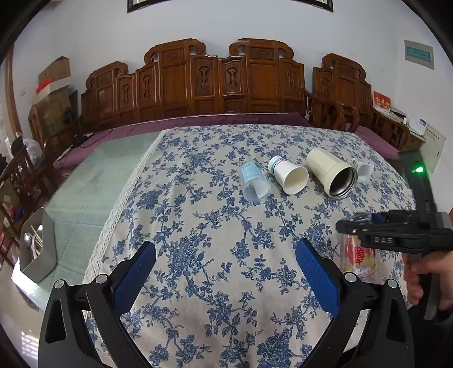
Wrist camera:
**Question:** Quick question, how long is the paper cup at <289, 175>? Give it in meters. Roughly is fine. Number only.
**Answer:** 0.10

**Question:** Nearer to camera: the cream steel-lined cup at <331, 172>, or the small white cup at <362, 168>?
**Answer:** cream steel-lined cup

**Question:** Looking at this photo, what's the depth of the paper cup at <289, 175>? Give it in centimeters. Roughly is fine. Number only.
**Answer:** 35

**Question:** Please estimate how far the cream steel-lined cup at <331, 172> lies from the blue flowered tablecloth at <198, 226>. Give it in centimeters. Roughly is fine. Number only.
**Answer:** 30

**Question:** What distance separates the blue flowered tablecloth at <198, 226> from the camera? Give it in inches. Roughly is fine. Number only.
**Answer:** 13

